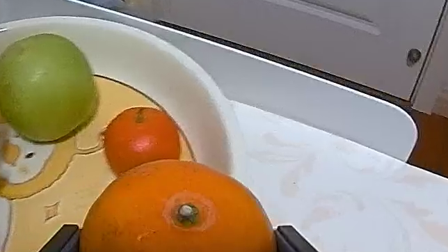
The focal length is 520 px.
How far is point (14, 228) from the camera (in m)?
0.232
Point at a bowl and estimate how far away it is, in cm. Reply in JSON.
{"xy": [208, 96], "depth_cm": 24.9}
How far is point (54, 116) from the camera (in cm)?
24.3
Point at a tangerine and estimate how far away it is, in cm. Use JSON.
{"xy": [142, 138], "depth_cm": 23.2}
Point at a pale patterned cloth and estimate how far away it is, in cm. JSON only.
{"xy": [445, 213], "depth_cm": 23.2}
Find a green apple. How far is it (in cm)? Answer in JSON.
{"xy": [42, 85], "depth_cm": 23.7}
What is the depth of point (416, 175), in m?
0.247
